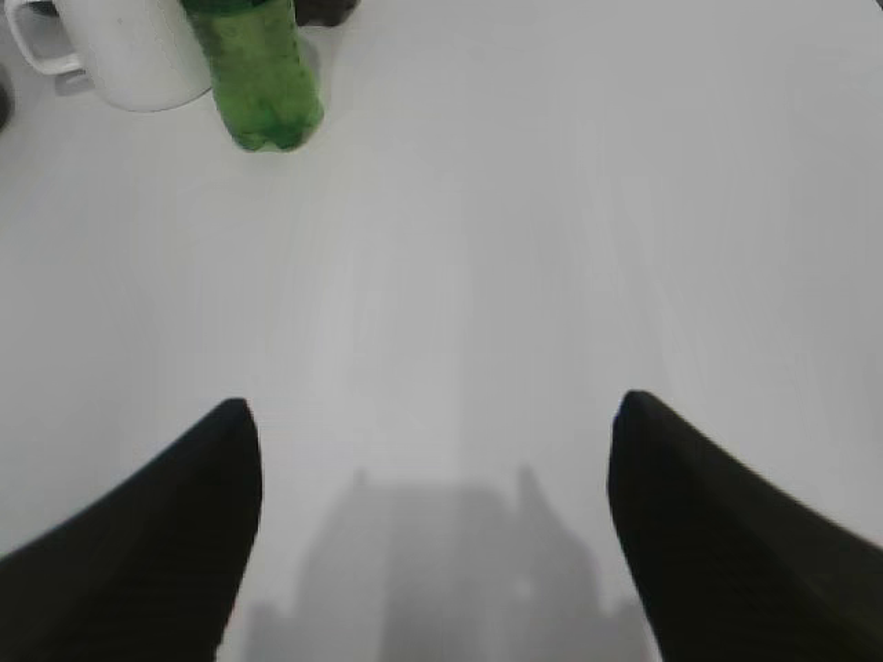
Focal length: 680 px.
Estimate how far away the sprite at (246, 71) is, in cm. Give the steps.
Actual span ≈ 5.0 cm
Opposite edges: (211, 82), (301, 56)
Span in the image = √((301 - 211)² + (82 - 56)²) = 94 px
Depth = focal length · actual span / span in the image = 680 · 5.0 / 94 = 36.2 cm
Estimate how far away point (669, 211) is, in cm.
35.3
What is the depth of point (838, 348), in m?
0.302
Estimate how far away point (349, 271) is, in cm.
34.5
